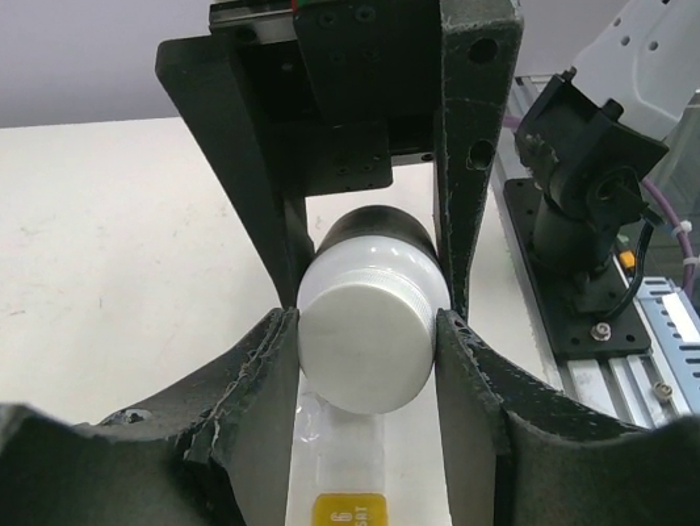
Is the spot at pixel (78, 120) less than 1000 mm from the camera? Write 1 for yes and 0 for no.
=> 1
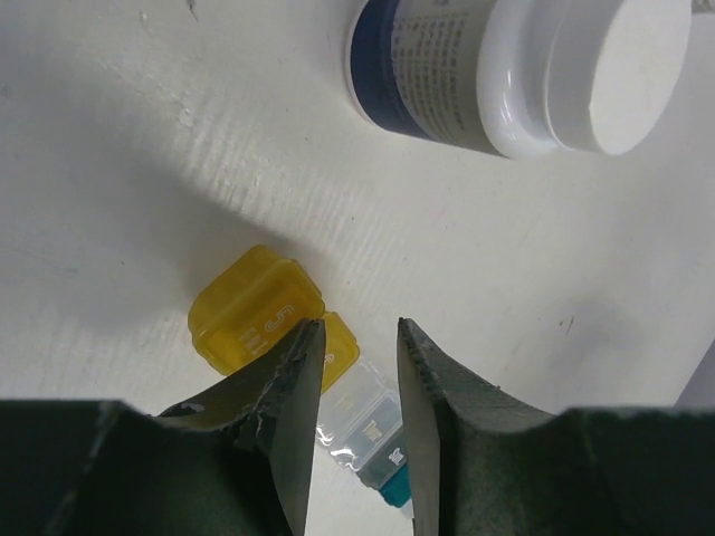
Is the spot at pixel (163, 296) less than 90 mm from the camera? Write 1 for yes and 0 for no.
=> 0
